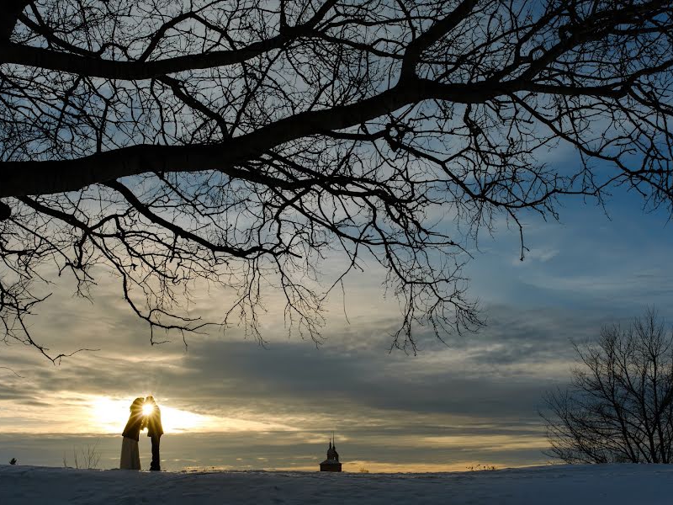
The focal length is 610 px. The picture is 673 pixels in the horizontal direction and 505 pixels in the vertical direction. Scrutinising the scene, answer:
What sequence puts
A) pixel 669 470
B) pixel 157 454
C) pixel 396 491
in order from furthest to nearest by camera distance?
pixel 157 454, pixel 669 470, pixel 396 491

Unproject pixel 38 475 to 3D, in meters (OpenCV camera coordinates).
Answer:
(-3.45, 2.58, 7.12)

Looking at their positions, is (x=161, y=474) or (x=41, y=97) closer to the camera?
(x=161, y=474)

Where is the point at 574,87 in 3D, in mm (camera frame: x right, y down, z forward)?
(2591, -1787, 6584)

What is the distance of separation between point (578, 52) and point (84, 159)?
5.43 meters

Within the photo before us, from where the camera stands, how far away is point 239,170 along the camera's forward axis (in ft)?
23.8

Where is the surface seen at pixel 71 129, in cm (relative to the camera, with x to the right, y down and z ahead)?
(-373, -173, 863)

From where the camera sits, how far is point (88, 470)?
7495 mm

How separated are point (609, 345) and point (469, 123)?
19.0m

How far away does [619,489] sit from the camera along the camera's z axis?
619cm

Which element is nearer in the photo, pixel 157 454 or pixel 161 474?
pixel 161 474

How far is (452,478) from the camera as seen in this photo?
23.1 feet

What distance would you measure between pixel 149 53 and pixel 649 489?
7476 mm

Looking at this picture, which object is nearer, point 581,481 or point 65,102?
point 581,481

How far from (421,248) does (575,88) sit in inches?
96.6

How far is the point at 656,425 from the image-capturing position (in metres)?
22.5

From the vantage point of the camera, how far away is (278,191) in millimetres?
7543

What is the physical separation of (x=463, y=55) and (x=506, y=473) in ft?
16.7

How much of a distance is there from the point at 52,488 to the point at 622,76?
7.77 m

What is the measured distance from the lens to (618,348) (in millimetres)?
23452

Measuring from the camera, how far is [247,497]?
6.01m

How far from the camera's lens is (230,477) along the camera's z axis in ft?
22.5

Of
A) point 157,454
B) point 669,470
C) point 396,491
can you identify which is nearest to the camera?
point 396,491
